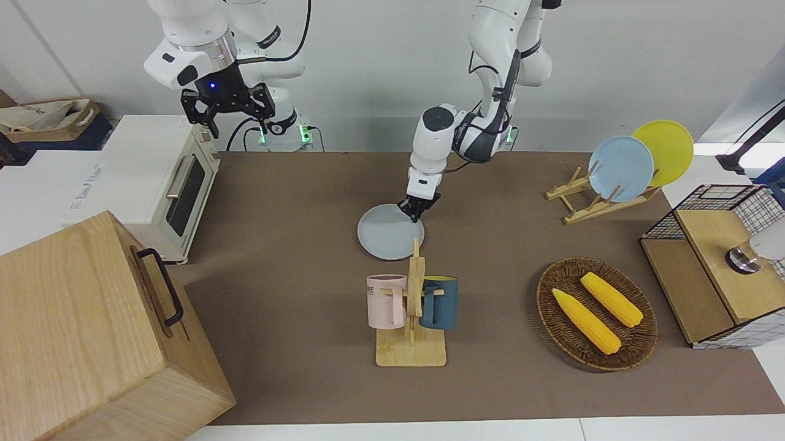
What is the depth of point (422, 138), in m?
0.823
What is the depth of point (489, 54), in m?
0.825
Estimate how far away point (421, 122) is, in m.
0.819
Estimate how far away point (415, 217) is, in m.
1.062
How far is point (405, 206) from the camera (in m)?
1.001
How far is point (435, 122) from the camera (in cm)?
80.4
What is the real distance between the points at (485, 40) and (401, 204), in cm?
43.5
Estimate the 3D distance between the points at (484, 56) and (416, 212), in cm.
42.4
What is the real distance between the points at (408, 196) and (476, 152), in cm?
21.8
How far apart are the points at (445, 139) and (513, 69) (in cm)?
21.6
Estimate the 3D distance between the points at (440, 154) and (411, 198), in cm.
17.6
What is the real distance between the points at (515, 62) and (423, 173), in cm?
31.3
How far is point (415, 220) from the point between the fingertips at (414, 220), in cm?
1.5
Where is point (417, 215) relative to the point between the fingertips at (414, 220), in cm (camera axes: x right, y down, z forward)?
0.7, -1.2, -2.2
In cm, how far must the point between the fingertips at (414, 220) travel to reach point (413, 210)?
5.3
